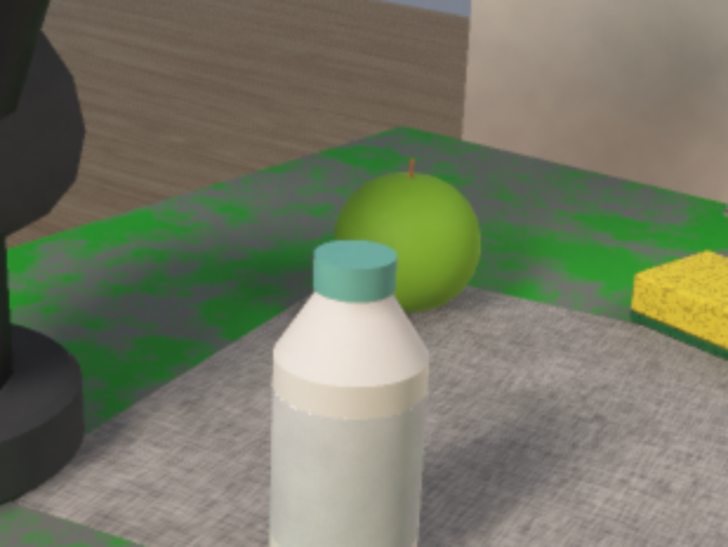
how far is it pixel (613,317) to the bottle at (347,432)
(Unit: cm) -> approx. 33.6 centimeters
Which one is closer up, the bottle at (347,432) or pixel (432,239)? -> the bottle at (347,432)
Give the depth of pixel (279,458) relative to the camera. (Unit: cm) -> approx. 51.8 centimeters
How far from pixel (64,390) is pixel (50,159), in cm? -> approx. 9.9 centimeters
